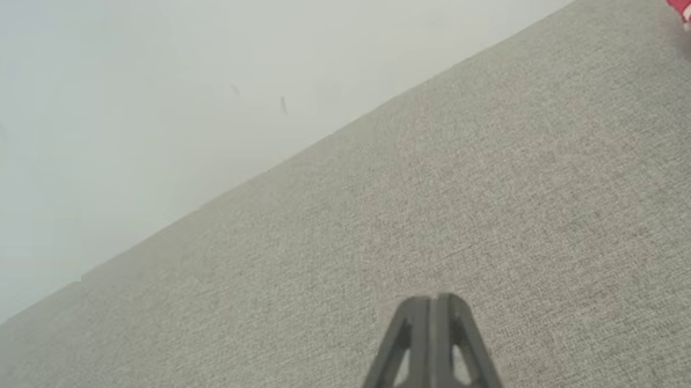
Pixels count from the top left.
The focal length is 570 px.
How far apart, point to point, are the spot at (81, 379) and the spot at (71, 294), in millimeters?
About 161 millimeters.

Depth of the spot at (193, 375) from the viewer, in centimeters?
About 27.6 centimeters.

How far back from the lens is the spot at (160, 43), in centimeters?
About 61.9 centimeters.

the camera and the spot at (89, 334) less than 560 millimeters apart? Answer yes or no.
Yes.

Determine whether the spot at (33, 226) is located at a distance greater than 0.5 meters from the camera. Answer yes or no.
Yes.

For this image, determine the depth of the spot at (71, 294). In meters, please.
About 0.484 meters.

